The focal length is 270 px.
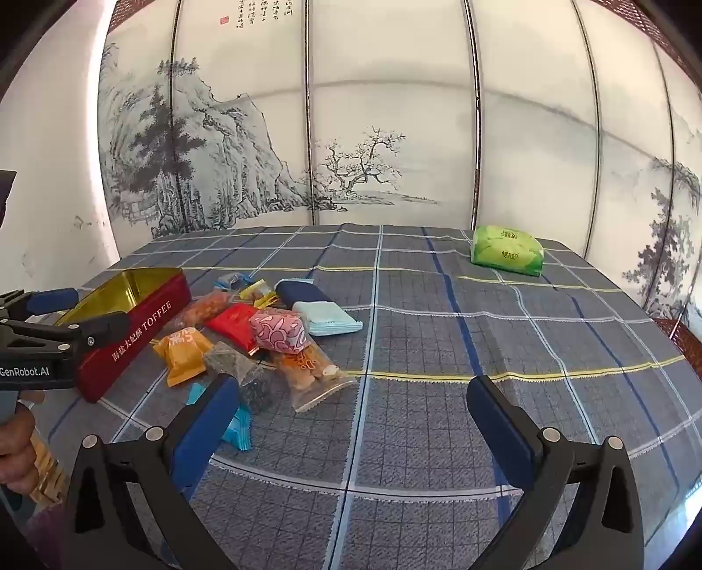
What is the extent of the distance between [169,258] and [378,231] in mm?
520

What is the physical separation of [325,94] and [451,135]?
385 mm

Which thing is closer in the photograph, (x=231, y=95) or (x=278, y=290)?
(x=278, y=290)

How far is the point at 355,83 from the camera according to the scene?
59.8cm

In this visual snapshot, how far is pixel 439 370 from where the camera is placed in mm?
237

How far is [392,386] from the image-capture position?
224mm

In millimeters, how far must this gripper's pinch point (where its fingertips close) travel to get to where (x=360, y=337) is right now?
156

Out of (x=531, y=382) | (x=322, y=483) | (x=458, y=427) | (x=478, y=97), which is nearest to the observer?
(x=322, y=483)

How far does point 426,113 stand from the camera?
24.10 inches

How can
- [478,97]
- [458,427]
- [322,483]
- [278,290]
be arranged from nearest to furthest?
[322,483] → [458,427] → [278,290] → [478,97]

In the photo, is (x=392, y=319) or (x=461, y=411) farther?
(x=392, y=319)

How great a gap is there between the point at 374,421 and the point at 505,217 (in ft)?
2.530

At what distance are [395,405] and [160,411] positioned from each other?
21.4 centimetres

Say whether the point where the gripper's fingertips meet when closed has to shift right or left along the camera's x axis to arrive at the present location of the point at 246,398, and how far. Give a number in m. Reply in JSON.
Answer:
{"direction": "left", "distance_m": 0.082}

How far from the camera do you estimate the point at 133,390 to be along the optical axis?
0.203m

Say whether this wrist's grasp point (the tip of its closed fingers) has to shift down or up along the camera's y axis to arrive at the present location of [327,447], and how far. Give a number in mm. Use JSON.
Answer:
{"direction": "down", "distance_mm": 72}

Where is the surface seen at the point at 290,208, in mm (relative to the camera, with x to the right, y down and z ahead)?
(-196, -283, 814)

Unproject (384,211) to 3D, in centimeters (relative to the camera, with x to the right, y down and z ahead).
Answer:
(9.7, -25.8, 77.6)

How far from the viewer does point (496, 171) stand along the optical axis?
65.2cm

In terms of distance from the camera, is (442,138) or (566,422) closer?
(566,422)

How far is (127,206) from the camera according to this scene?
0.796 m

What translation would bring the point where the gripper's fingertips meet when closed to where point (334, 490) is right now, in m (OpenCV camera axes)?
(-0.012, 0.089, 0.014)

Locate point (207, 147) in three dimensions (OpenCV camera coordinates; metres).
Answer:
(-0.481, -0.497, 0.705)

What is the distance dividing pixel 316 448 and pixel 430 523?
0.317 ft

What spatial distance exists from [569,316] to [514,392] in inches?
7.72

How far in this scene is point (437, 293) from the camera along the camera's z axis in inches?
14.25

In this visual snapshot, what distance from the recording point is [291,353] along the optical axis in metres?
0.235
